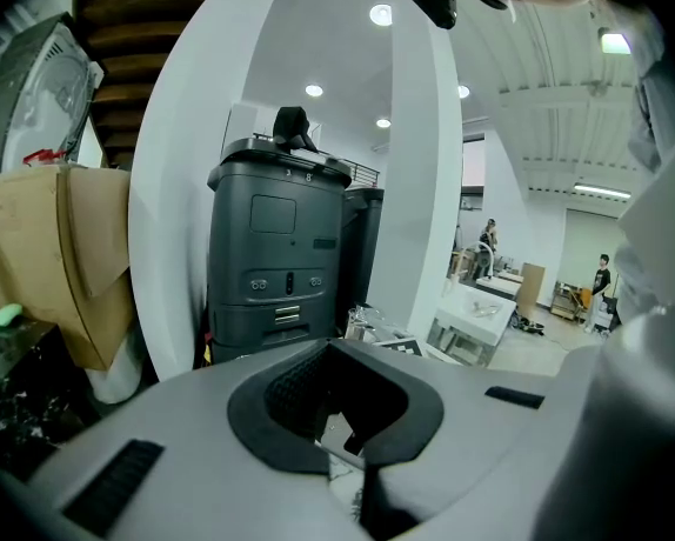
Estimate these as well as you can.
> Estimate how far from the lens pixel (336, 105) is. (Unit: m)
4.342 m.
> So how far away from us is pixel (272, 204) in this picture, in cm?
54.8 cm.
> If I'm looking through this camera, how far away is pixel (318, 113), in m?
4.681 m.
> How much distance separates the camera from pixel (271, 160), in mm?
502 mm.
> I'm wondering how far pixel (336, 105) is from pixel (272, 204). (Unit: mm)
6332 mm.
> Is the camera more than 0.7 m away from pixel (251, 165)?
Nope.
